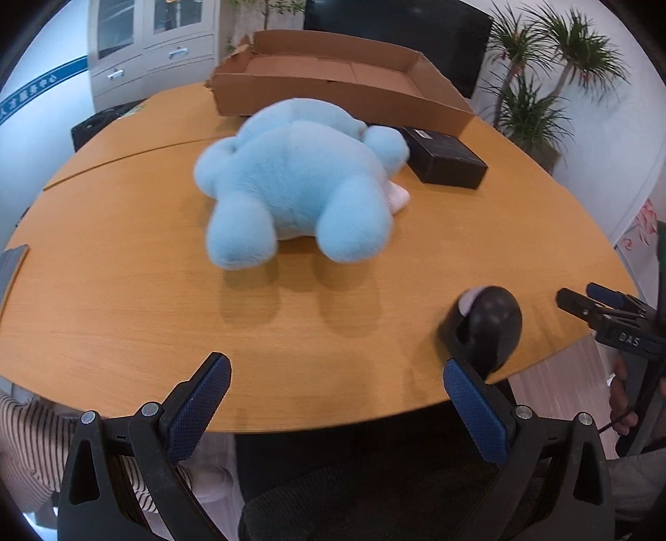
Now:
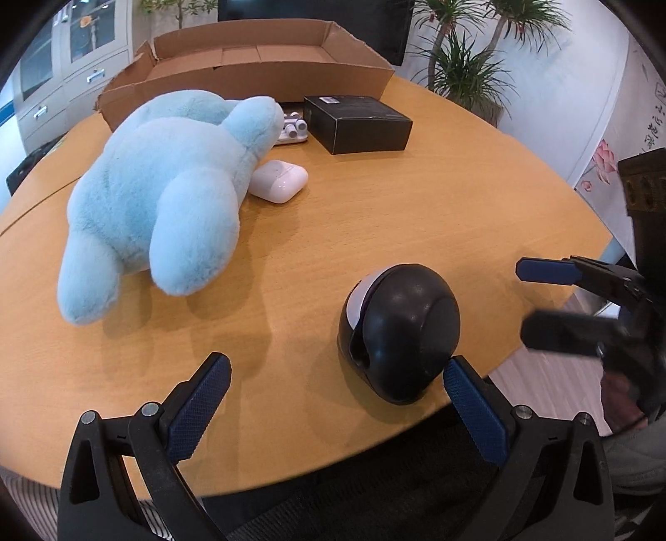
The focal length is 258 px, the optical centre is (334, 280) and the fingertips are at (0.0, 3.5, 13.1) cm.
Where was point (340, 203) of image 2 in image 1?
[431, 224]
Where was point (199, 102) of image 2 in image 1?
[342, 118]
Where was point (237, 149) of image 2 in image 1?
[381, 168]
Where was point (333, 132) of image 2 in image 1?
[427, 165]
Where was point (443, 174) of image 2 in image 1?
[505, 216]
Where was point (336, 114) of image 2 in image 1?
[432, 150]
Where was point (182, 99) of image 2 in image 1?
[328, 111]
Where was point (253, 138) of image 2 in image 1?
[390, 162]
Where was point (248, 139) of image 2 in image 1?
[387, 163]
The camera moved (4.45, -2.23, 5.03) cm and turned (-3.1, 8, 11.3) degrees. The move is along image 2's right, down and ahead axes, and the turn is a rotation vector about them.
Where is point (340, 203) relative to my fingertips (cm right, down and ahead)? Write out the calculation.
In image 1: (431, 224)
Lens distortion: too large to triangulate
Estimated depth: about 19.9 cm
Right of the camera: about 0.5 cm
Down from the camera: about -6.2 cm
Offset = (right, down, depth) - fingertips = (0.5, -6.2, 19.9) - (0.0, 3.5, 13.1) = (0.5, -9.7, 6.8) cm
Between the fingers? no
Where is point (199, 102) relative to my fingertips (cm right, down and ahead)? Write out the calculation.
In image 1: (342, 118)
Lens distortion: too large to triangulate
Estimated depth: about 12.6 cm
Right of the camera: about -9.2 cm
Down from the camera: about -12.1 cm
Offset = (right, down, depth) - fingertips = (-9.2, -12.1, 12.6) - (0.0, 3.5, 13.1) = (-9.2, -15.6, -0.5) cm
Between the fingers? no
